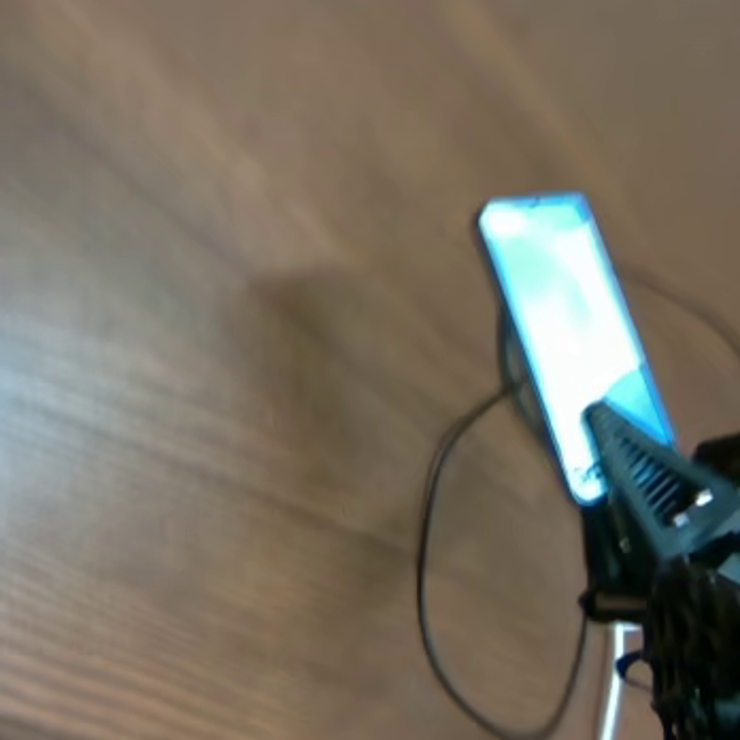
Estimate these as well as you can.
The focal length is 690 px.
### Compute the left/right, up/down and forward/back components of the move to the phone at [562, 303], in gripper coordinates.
Right 15.2 centimeters; down 6.2 centimeters; forward 26.9 centimeters

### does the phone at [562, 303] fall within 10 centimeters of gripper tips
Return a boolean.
False

